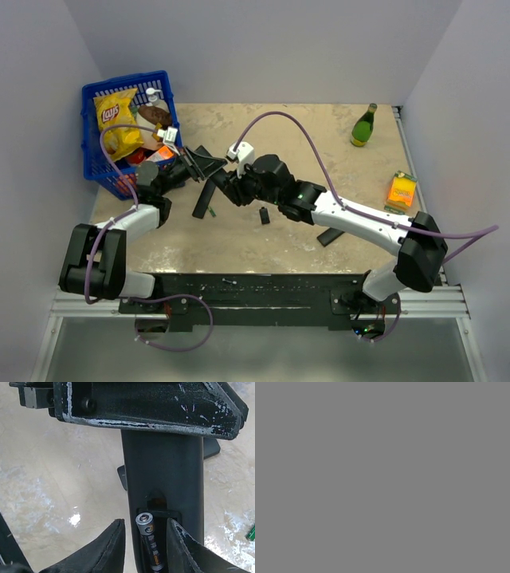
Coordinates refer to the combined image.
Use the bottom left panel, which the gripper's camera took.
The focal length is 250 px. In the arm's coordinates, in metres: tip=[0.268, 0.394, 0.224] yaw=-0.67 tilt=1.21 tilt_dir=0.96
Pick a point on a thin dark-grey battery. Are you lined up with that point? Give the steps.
Thin dark-grey battery: at (149, 544)
Spot straight below the gripper: (145, 524)
Error right in the image ≈ 0.002 m
Error up in the image ≈ -0.012 m
Image right, in the arm's axes = (cos(yaw), sin(yaw)) = (cos(-0.67), sin(-0.67)) = (0.784, -0.621)
Image up, in the arm's axes = (-sin(yaw), cos(yaw)) = (0.621, 0.784)
Move = error right × image right + error up × image up = 0.002 × (0.784, -0.621) + (-0.012) × (0.621, 0.784) = (-0.006, -0.011) m
Goal = tip + move = (0.268, 0.394) + (-0.006, -0.011) = (0.262, 0.383) m
Length of the move = √((-0.006)² + (-0.011)²) = 0.013 m
Lined up (within 0.02 m)? 0.013 < 0.02, so yes
